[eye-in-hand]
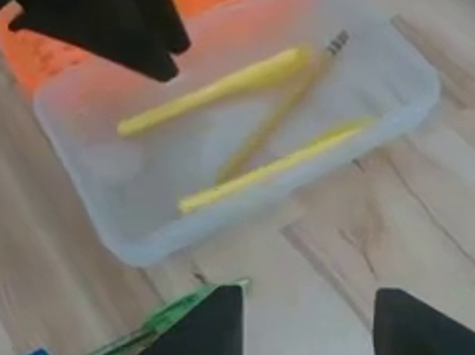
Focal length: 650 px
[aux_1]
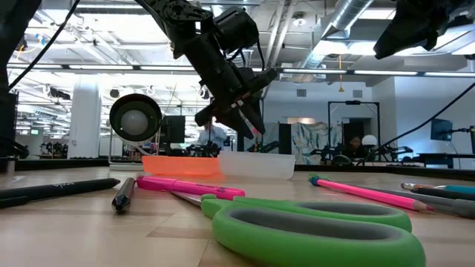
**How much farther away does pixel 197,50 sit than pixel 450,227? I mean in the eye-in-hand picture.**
around 6.9 cm

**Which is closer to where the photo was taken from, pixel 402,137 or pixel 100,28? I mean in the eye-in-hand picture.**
pixel 100,28

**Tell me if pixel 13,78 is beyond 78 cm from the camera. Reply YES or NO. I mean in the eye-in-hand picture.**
NO

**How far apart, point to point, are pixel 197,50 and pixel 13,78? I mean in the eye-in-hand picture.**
around 13.3 cm

